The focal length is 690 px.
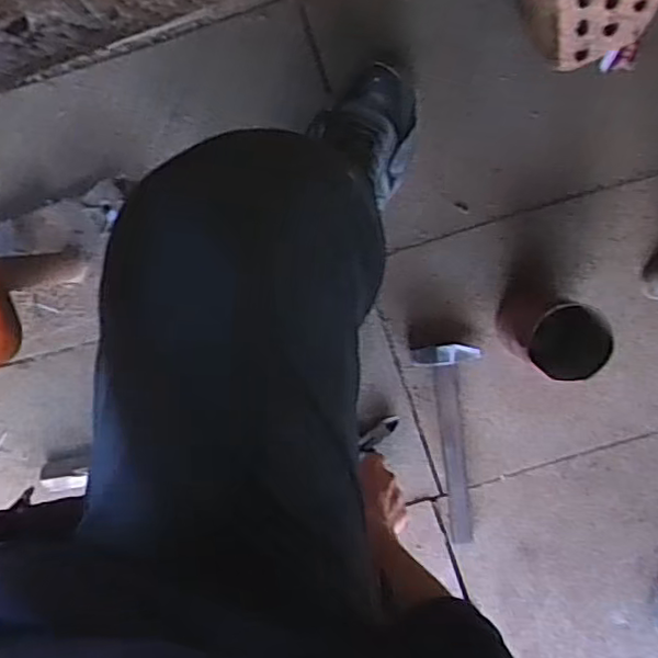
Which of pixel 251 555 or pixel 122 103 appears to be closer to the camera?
pixel 251 555

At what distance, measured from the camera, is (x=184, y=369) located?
0.349m

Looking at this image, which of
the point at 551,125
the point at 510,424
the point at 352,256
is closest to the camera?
the point at 352,256

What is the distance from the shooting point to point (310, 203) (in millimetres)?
335

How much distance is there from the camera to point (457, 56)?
75.7 cm

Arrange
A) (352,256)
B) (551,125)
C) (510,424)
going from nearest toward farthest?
(352,256) → (551,125) → (510,424)

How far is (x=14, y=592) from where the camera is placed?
0.360 m

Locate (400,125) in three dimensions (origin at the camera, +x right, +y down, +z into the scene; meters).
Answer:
(0.074, -0.209, 0.714)

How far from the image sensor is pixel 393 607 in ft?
1.585

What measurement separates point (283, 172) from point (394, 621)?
0.306 m

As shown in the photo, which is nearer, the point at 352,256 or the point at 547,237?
the point at 352,256

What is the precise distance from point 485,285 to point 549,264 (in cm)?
7.5

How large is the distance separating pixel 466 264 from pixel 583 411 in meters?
0.228

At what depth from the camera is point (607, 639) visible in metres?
0.867

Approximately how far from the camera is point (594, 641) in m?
0.867

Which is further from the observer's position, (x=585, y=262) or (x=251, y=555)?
(x=585, y=262)

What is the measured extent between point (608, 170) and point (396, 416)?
1.224ft

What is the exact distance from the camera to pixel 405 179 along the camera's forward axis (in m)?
0.755

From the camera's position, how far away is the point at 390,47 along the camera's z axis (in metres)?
0.714

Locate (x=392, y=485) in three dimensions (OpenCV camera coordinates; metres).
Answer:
(0.067, 0.165, 0.733)

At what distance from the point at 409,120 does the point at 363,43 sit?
3.76 inches

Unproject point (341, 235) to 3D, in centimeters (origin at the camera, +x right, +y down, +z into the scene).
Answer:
(0.6, -4.6, 34.4)

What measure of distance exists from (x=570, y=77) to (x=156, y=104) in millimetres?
449
